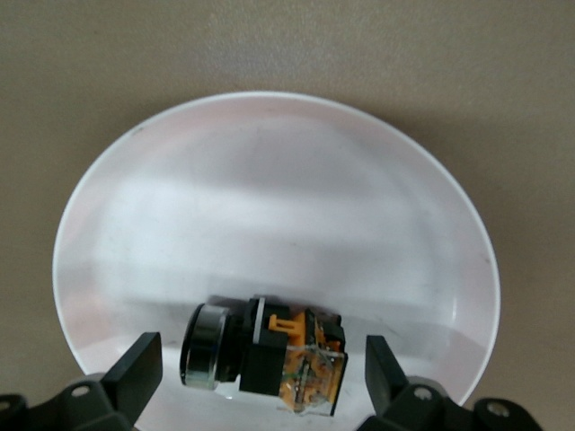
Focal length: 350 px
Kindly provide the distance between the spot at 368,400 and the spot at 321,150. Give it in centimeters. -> approx. 12.8 cm
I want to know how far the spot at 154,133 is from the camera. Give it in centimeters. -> approx. 12.6 cm
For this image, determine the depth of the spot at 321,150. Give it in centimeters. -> approx. 13.6 cm
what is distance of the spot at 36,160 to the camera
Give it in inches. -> approx. 6.0 in
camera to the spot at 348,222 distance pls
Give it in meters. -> approx. 0.146 m
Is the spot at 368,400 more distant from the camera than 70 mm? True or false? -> true
